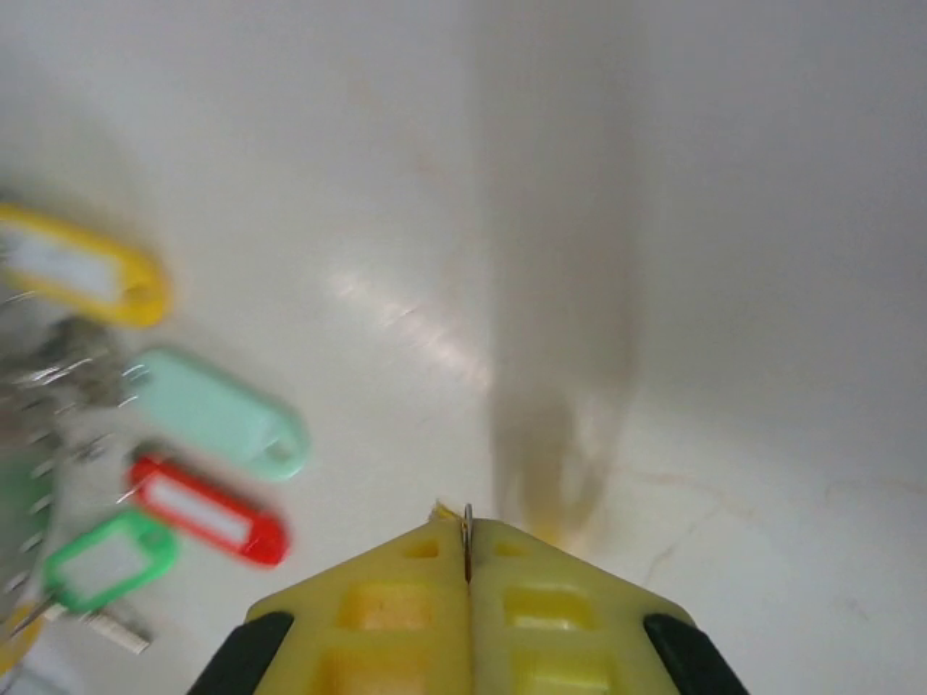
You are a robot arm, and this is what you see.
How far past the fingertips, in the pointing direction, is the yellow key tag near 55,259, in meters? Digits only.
0.056

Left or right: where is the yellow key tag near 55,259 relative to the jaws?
left

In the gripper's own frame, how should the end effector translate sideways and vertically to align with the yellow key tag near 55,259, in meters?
0.096 left and 0.032 up

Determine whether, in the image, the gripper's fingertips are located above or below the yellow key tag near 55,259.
below

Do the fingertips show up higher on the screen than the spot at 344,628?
yes

